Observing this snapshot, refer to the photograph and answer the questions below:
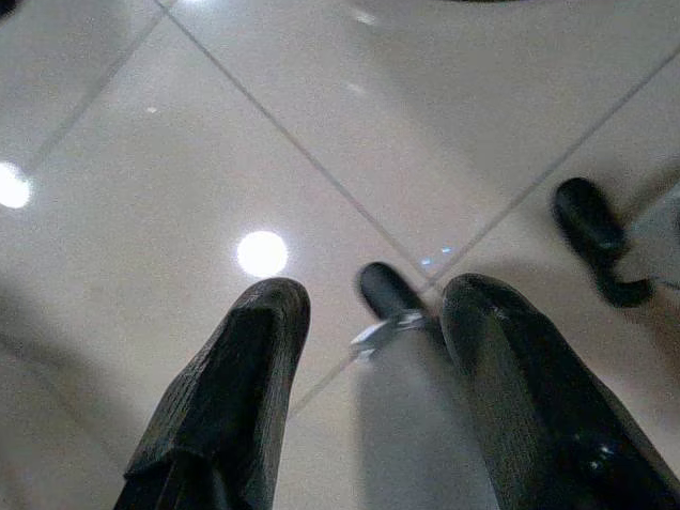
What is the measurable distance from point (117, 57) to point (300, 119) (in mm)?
297

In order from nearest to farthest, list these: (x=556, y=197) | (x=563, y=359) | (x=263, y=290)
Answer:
(x=563, y=359)
(x=263, y=290)
(x=556, y=197)

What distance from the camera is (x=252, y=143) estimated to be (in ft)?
2.110

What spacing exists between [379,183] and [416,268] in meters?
0.135

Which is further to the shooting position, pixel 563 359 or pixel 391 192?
pixel 391 192

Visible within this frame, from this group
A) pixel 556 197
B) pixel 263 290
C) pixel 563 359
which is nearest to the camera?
pixel 563 359

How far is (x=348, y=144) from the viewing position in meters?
0.630

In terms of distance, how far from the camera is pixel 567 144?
59.4cm

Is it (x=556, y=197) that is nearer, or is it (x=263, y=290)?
(x=263, y=290)

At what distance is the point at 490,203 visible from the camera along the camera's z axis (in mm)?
613

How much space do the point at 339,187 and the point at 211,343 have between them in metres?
0.577

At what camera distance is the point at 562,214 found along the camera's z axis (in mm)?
580

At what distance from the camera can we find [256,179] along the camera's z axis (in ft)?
2.124

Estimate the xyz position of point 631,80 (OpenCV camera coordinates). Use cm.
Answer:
(39.0, -23.3, 57.6)

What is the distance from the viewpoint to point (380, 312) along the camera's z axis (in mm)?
618

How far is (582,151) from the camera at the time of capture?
0.593 m

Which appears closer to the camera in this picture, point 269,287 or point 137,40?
point 269,287

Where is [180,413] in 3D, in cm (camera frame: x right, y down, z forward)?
(-2.2, 2.2, 6.1)

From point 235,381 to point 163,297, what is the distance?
678mm

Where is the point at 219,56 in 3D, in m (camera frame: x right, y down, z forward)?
(-0.176, -0.292, 0.638)

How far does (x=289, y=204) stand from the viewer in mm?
646

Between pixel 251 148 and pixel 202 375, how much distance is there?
24.20 inches

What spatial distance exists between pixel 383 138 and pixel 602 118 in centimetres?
29.8
